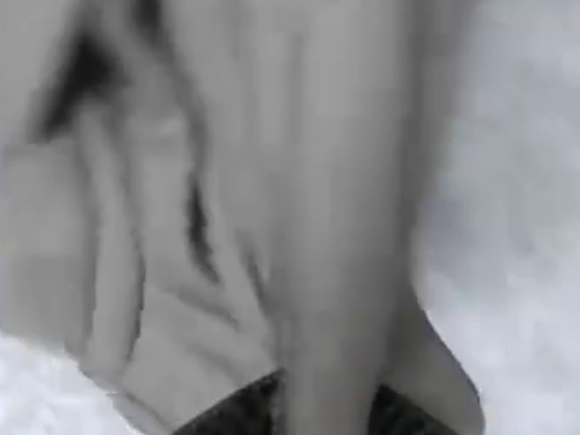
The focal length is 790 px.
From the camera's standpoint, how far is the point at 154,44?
0.16 metres

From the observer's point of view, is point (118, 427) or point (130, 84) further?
point (118, 427)

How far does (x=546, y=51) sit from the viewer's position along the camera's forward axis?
0.16 meters

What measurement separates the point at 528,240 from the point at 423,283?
0.087ft

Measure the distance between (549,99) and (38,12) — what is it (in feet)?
0.34

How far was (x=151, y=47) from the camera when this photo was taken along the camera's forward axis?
0.526 feet

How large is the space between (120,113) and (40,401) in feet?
0.28

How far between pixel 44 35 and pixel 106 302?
0.06m

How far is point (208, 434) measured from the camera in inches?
4.34

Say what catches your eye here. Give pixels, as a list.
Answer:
- bunched pale grey fabric shirt [265, 151]

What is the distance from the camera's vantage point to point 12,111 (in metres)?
0.17

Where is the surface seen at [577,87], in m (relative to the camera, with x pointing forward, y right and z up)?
(0.163, 0.061, 0.027)

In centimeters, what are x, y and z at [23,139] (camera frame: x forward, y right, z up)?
(16.8, -5.5, 1.6)

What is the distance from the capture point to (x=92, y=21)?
0.517 feet

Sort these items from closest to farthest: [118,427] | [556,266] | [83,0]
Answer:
1. [83,0]
2. [556,266]
3. [118,427]

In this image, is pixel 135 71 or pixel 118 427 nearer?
pixel 135 71

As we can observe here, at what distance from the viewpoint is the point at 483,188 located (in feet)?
0.57

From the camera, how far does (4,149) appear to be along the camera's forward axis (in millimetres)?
170
